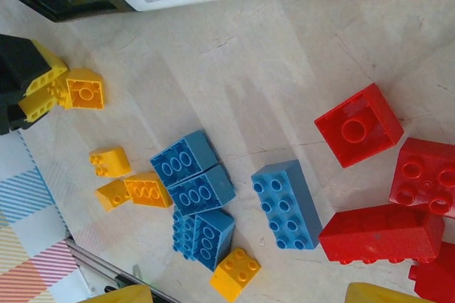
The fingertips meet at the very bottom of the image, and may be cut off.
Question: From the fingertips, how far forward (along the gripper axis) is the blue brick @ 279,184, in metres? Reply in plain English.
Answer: Still 0.114 m.

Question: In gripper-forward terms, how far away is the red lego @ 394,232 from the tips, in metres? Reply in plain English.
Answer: Roughly 0.065 m.

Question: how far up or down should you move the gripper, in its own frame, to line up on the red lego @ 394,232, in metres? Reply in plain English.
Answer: Go 0.021 m down.

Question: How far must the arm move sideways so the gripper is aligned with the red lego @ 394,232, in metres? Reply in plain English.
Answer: Approximately 0.079 m to the right.

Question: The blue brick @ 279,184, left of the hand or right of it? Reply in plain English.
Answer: Right for the blue brick @ 279,184.

